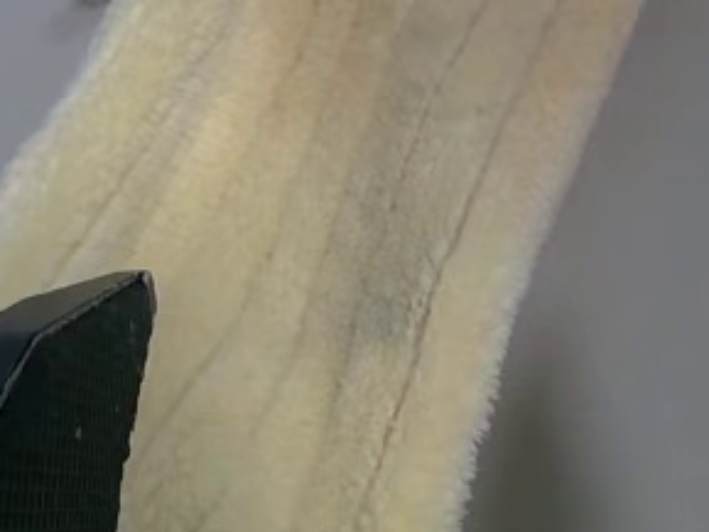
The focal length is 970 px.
(1) Range to pixel 440,288? Report lengths in cm. Return JSON.
Solution: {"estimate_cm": 14.3}
(2) Determine whether pixel 69,270 is positioned at a distance of less than 21 centimetres from the camera. Return JSON.
Solution: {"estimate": true}
(3) Could you tell me how far apart pixel 440,288 and pixel 391,138 really are? Report lengths in cm. Return JSON.
Solution: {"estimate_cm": 2.6}
(4) Next, the distance between pixel 302,354 and pixel 101,383. Report lengths in cm. Return JSON.
Solution: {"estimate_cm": 5.1}
